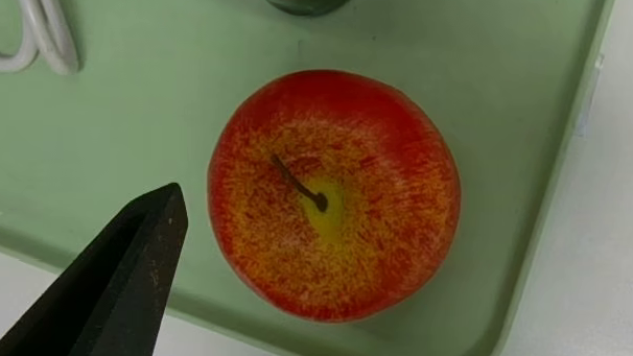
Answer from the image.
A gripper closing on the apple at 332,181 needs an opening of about 7.4cm.
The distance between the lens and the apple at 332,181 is 19.4cm.
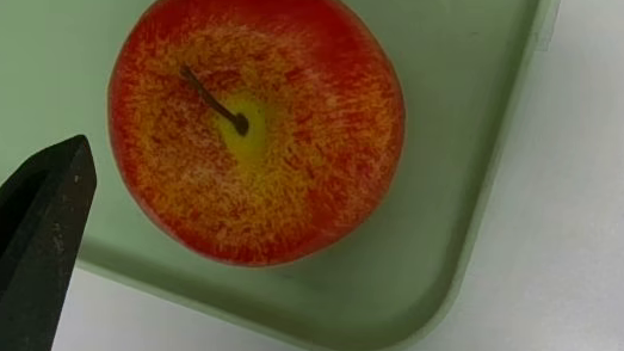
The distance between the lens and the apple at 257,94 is 18.9cm.
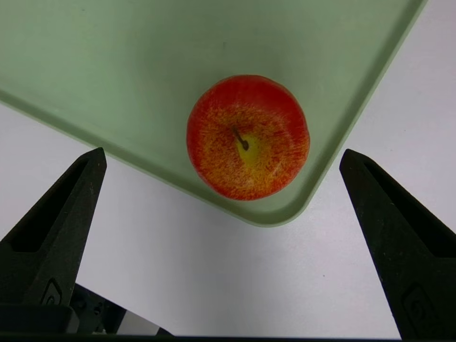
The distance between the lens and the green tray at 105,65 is 24.9cm.
